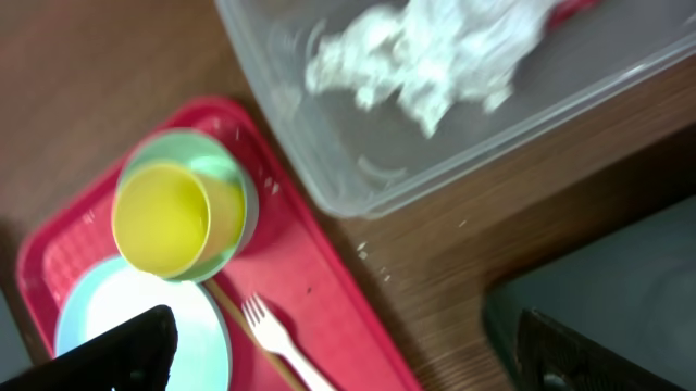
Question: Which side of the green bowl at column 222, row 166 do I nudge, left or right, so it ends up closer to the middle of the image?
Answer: Left.

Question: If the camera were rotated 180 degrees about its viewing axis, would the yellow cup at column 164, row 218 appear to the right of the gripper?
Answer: Yes.

